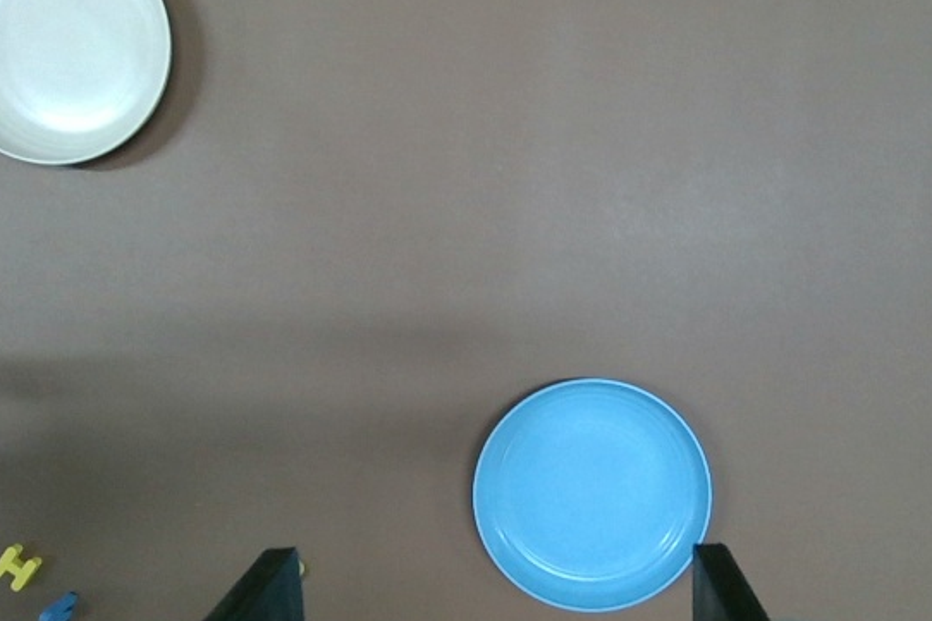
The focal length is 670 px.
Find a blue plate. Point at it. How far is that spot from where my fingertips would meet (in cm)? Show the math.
Where the fingertips would meet: at (498, 554), depth: about 16.4 cm
Blue plate: at (594, 473), depth: about 56.9 cm
Forward = object depth - fingertip depth = 56.9 - 16.4 = 40.5 cm
Right of the fingertips: about 5.5 cm
Down from the fingertips: about 7.8 cm
Total distance = sqrt(forward^2 + right^2 + down^2) = sqrt(40.5^2 + 5.5^2 + 7.8^2) = 41.6 cm
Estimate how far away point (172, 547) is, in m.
0.587
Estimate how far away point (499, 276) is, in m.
0.568
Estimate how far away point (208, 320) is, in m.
0.576
